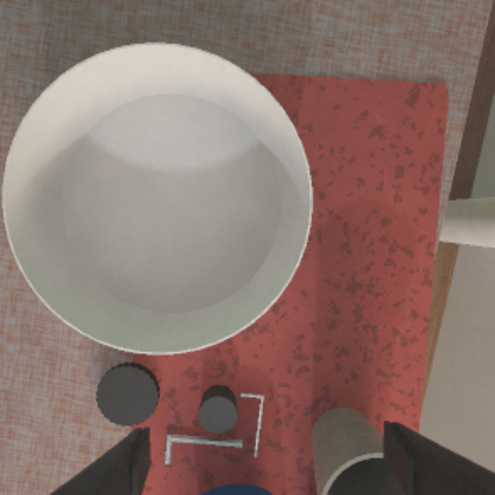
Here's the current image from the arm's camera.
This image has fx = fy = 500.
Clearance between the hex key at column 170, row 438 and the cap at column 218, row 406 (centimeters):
1.5
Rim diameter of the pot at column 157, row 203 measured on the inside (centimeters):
19.0
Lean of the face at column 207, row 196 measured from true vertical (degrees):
90
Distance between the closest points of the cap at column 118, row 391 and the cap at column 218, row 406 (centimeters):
3.3
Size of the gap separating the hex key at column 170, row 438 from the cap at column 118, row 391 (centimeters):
2.0
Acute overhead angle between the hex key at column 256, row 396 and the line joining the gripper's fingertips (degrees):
82
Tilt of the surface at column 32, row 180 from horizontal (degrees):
82
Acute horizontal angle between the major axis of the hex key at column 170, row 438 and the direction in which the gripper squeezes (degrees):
7
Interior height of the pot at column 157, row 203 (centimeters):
7.6
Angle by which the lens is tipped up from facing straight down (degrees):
4
